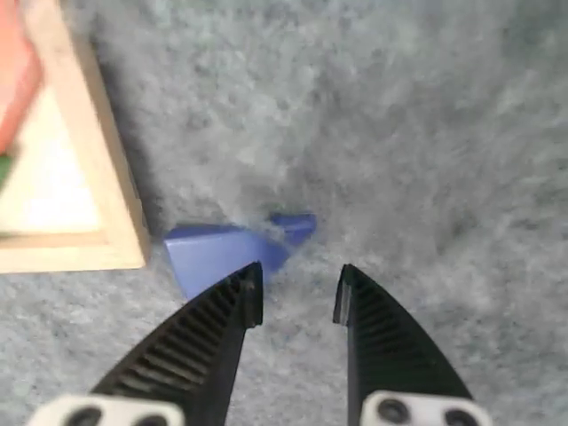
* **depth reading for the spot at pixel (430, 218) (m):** 0.119
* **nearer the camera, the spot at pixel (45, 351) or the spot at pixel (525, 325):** spot at pixel (525, 325)
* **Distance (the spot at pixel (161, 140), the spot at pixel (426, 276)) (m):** 0.091
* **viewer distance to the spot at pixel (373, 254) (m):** 0.127
